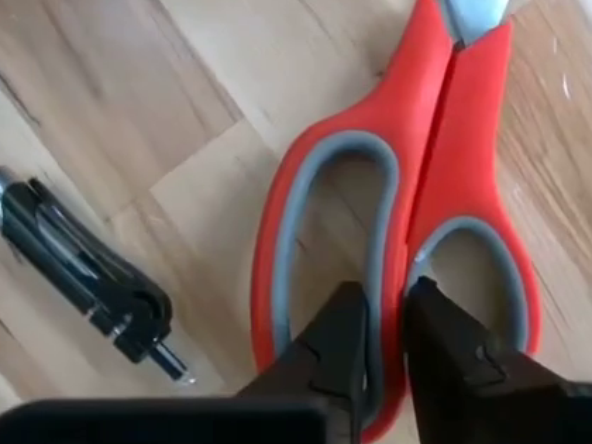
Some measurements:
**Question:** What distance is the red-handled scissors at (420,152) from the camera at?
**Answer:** approximately 92 millimeters

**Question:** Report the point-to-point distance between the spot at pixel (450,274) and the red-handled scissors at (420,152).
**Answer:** approximately 30 millimeters

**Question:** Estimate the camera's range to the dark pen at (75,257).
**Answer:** approximately 107 millimeters

